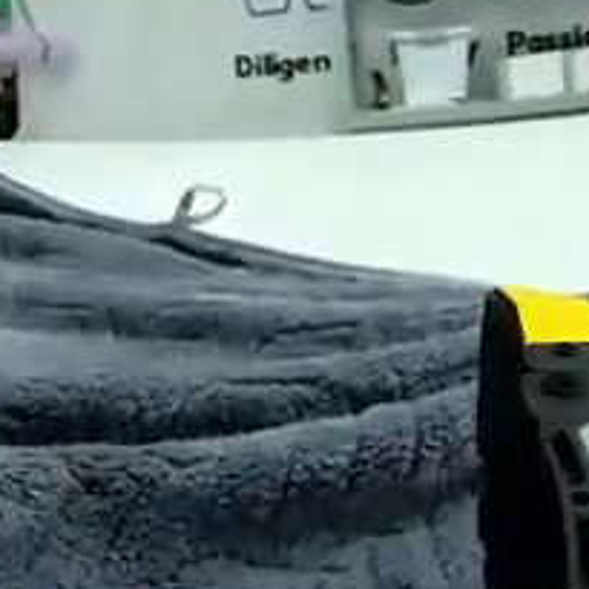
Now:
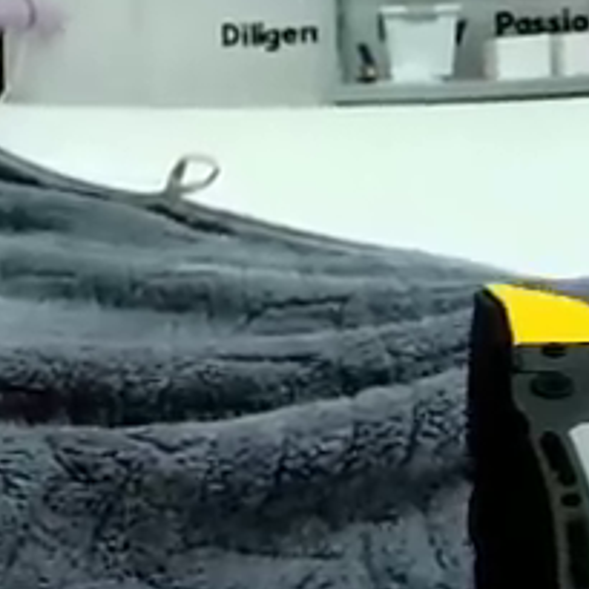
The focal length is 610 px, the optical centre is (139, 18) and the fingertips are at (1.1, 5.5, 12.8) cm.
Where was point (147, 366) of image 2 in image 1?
[160, 391]
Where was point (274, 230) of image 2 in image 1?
[284, 259]
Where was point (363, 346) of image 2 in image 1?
[370, 366]
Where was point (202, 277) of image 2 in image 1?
[213, 306]
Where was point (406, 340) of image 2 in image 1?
[412, 360]
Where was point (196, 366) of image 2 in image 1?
[207, 390]
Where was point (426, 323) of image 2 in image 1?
[432, 342]
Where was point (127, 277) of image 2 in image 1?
[142, 308]
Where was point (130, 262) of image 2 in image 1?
[144, 294]
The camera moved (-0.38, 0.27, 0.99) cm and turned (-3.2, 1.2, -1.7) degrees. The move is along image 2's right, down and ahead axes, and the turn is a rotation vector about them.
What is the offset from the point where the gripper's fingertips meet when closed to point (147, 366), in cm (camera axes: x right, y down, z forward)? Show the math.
Match in image 1: (160, 391)
Lens distortion: too large to triangulate
Estimated depth ≈ 16.4 cm
Right of the camera ≈ 0.3 cm
Down from the camera ≈ 10.6 cm
From the fingertips = (right, down, depth) - fingertips = (0.3, 10.6, 16.4) - (1.1, 5.5, 12.8) = (-0.8, 5.1, 3.6) cm
Between the fingers? no
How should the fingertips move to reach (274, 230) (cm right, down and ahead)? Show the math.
Match in image 1: (284, 259)
Lens distortion: too large to triangulate
Estimated depth ≈ 32.2 cm
Right of the camera ≈ 7.6 cm
Down from the camera ≈ 11.9 cm
From the fingertips = (right, down, depth) - fingertips = (7.6, 11.9, 32.2) - (1.1, 5.5, 12.8) = (6.5, 6.4, 19.4) cm
Between the fingers? no
